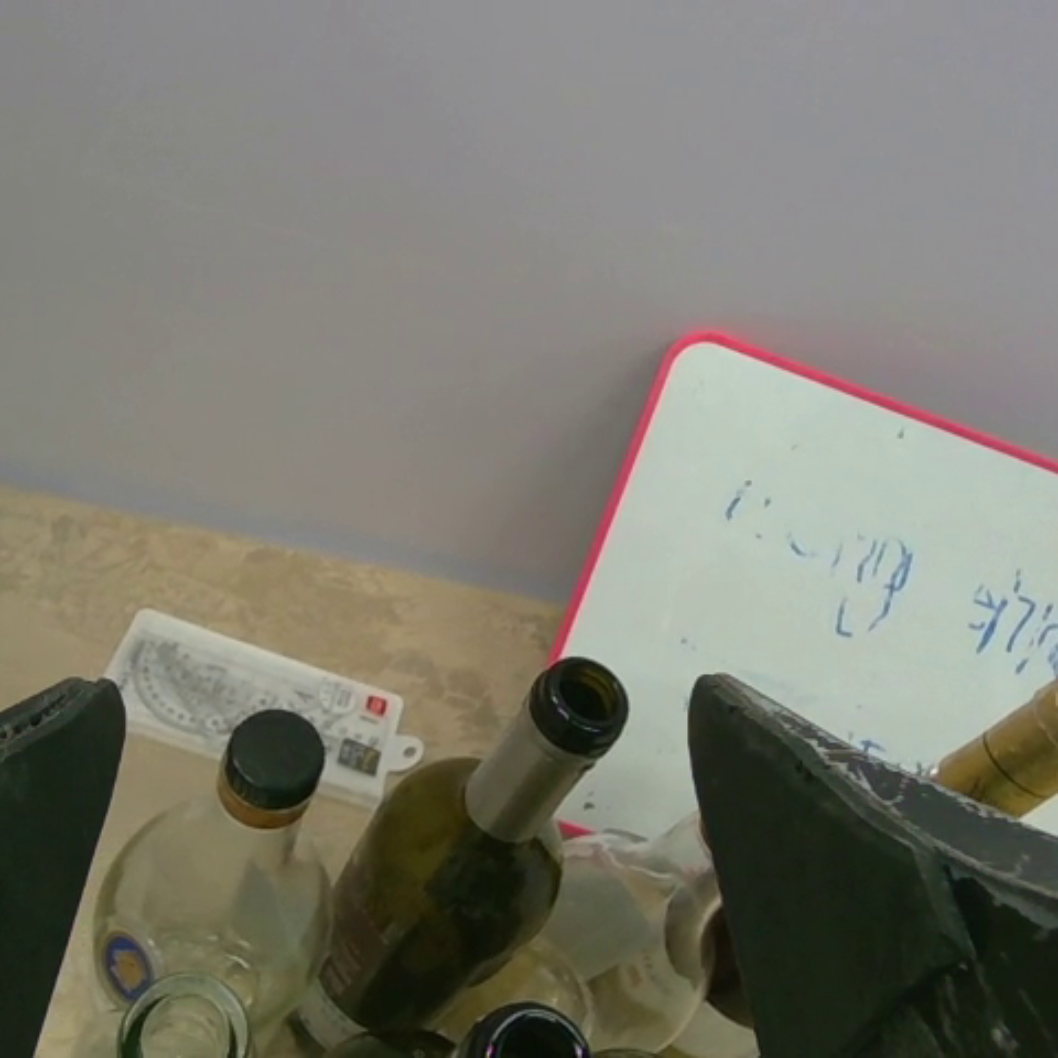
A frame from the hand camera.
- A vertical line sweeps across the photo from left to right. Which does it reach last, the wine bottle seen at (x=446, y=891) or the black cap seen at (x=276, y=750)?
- the wine bottle
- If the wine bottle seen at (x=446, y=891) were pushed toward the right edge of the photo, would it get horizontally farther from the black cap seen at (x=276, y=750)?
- yes
